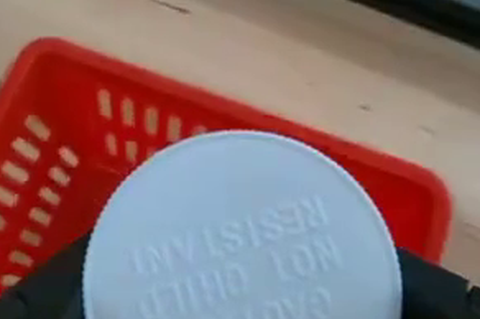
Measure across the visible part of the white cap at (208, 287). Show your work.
Actual size: about 4.5 cm
Edge pixels: (84, 287), (400, 287)
Size in pixels = 400 - 84 = 316 px
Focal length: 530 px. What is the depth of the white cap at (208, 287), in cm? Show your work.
Distance from the camera = focal length * actual size / size in pixels = 530 * 4.5 / 316 = 7.5 cm
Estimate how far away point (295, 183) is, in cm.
7.7
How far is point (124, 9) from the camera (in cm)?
20.4
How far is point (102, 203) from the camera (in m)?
0.17
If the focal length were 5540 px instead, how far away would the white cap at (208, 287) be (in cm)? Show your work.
Distance from the camera = focal length * actual size / size in pixels = 5540 * 4.5 / 316 = 78.9 cm
